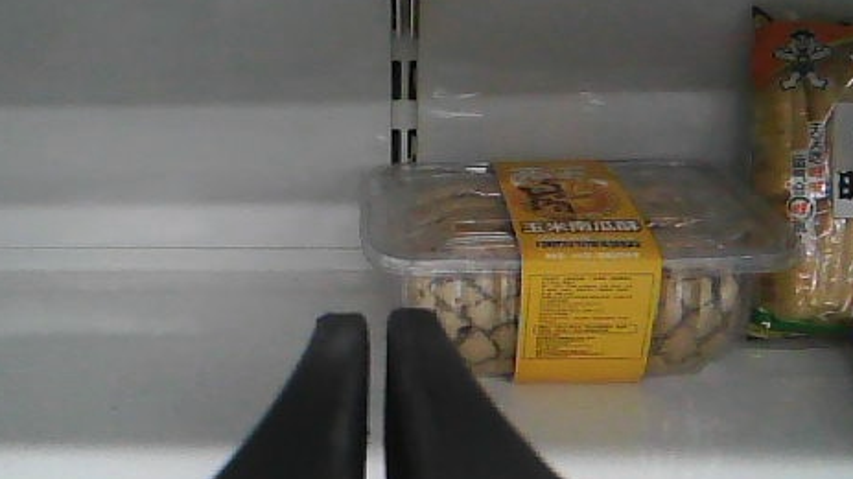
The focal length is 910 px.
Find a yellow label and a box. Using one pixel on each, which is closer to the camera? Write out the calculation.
Yellow label: pixel (590, 277), depth ≈ 46.6 cm
Box: pixel (435, 225), depth ≈ 51.7 cm
Depths: 46.6 < 51.7
Closer to the camera: yellow label
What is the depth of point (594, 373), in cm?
49.5
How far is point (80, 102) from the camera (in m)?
0.62
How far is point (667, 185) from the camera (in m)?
0.57
